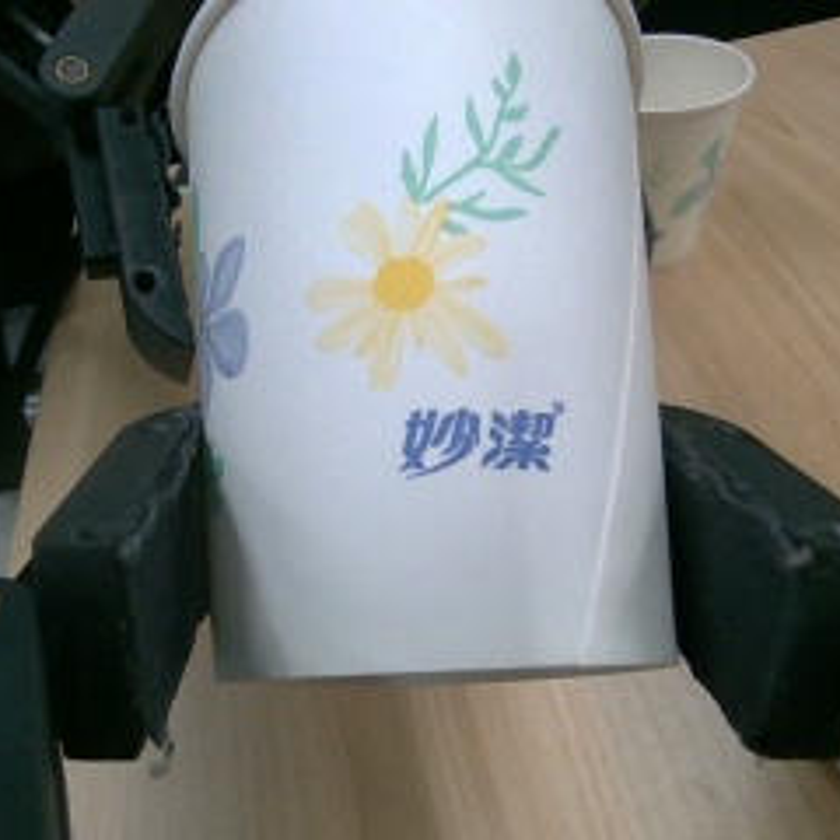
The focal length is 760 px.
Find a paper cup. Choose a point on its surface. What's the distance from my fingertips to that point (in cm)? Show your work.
Where the fingertips would meet: at (422, 463), depth: about 11.2 cm
Paper cup: at (439, 537), depth: about 7.2 cm
Forward = object depth - fingertip depth = 7.2 - 11.2 = -4.0 cm
Right of the fingertips: about -0.2 cm
Down from the fingertips: about 0.5 cm
Total distance = sqrt(forward^2 + right^2 + down^2) = sqrt((-4.0)^2 + (-0.2)^2 + 0.5^2) = 4.0 cm
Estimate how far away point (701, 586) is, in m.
0.079
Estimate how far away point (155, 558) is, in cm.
7.0
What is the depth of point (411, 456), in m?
0.073
